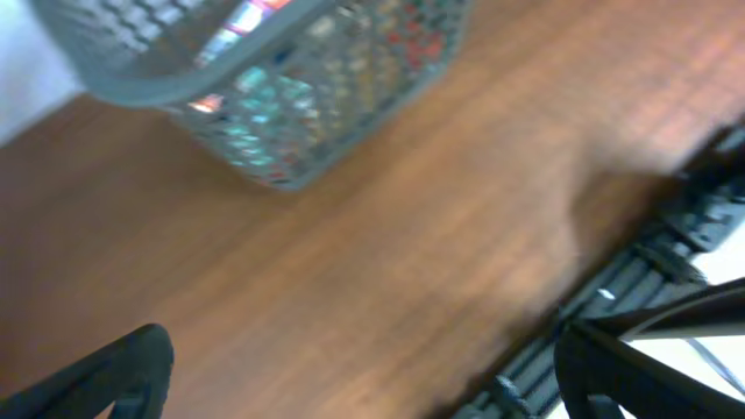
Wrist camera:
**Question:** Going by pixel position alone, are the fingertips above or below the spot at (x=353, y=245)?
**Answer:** Below.

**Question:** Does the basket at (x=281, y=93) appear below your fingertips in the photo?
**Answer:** No.

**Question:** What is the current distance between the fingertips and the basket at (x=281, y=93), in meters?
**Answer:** Approximately 0.282 meters.

